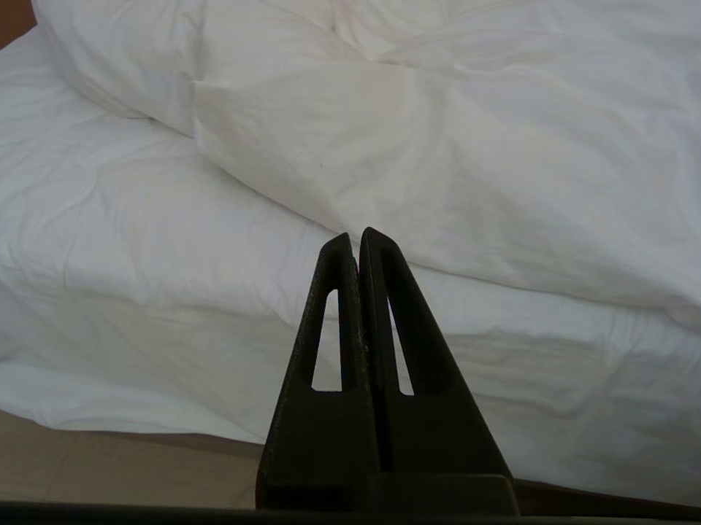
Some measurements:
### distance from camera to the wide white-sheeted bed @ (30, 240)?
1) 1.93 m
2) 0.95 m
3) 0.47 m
3

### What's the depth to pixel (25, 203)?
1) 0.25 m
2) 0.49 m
2

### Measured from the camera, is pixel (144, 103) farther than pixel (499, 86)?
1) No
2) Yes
2

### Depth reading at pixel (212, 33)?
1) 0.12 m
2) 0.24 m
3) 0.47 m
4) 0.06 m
3

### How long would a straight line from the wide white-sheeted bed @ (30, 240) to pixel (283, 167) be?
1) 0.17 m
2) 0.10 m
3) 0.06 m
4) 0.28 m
4

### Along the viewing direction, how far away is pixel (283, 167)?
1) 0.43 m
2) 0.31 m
1

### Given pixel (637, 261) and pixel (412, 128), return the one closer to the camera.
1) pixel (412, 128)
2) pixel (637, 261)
2

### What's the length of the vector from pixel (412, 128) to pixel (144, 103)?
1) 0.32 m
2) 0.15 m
1

